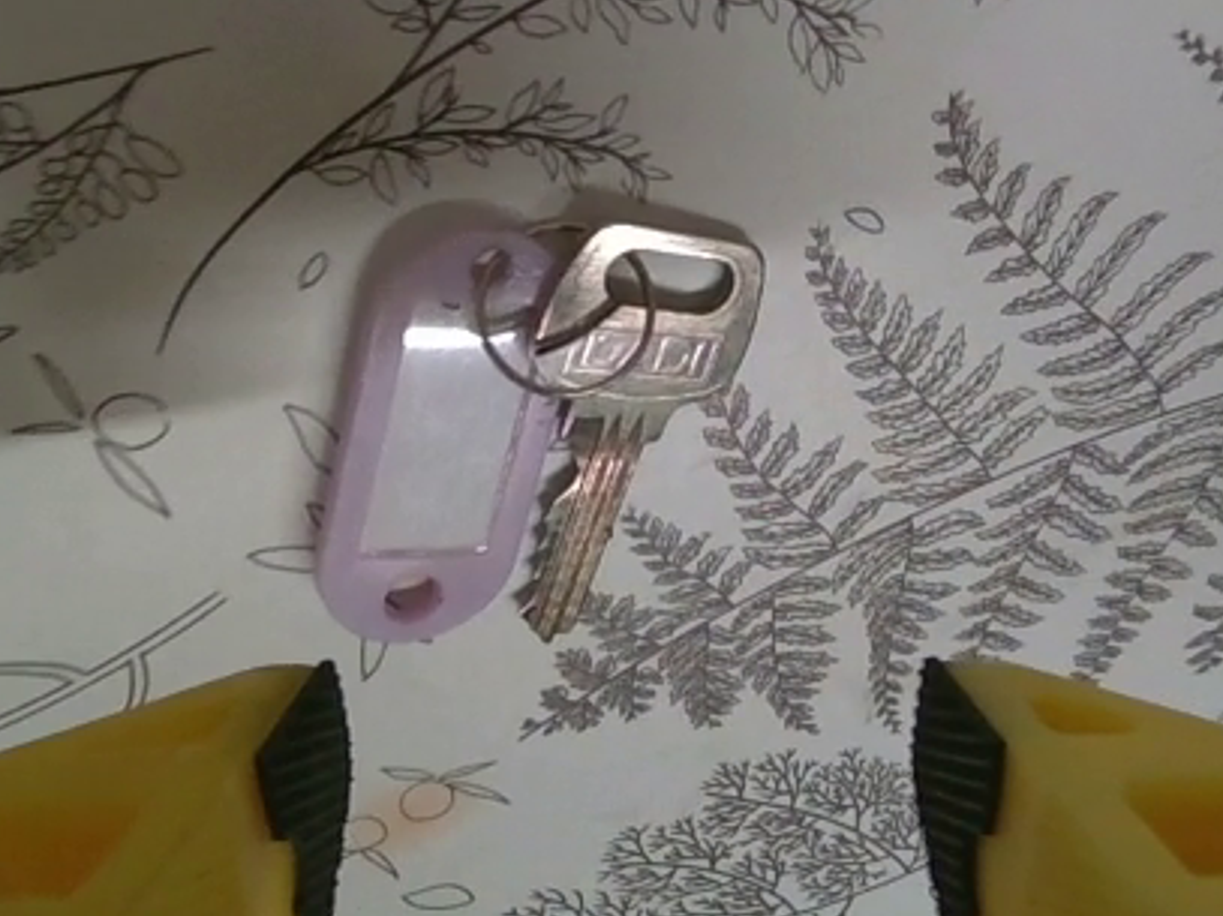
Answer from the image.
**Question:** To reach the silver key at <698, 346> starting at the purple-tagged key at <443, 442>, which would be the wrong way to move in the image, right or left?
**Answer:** left

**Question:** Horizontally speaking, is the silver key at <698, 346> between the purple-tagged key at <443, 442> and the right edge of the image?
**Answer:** yes

